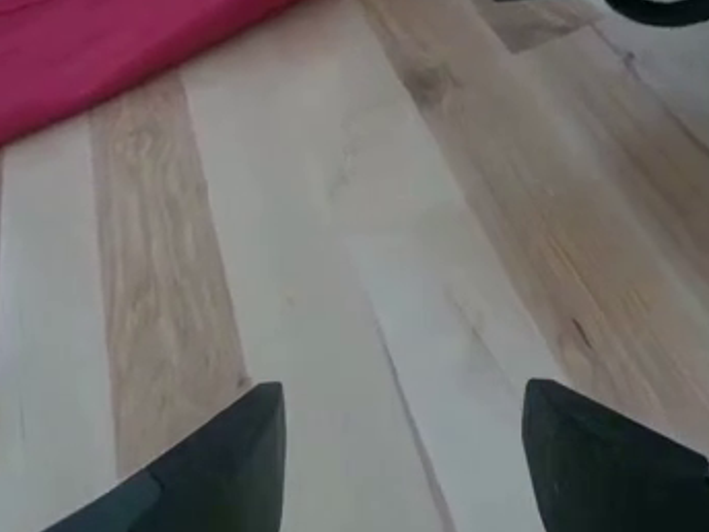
> Of the two, the point at x=594, y=159 and the point at x=637, y=462, which is closest to the camera?
point at x=637, y=462
> Find the distance between the point at x=516, y=283 and the camera. Report lengths in cm. No need to be exact. Leave out the unit.
21
> Quick one: depth of the point at x=586, y=209 (cm)? No need to be exact. Leave out the unit.
22
